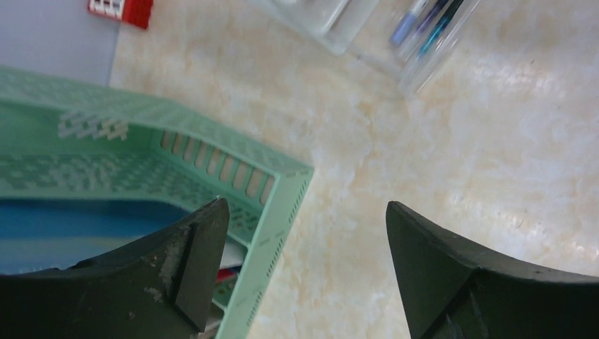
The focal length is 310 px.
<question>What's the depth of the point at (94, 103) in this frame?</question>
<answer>About 27.9 centimeters from the camera.</answer>
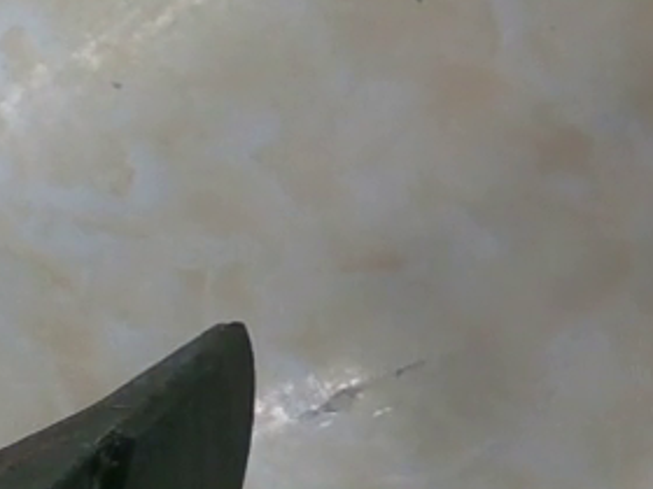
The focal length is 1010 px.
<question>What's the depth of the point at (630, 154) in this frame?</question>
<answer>About 18.2 centimeters from the camera.</answer>
